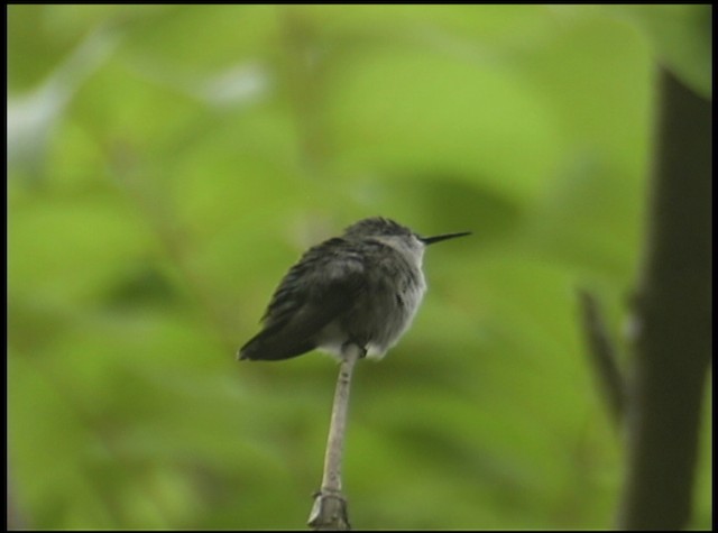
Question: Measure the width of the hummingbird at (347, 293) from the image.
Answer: 0.036 m

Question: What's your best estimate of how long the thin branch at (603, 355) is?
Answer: 0.060 m

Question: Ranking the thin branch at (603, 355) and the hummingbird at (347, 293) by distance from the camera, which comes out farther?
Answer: the thin branch

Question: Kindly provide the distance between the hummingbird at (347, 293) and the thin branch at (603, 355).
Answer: 0.294 m

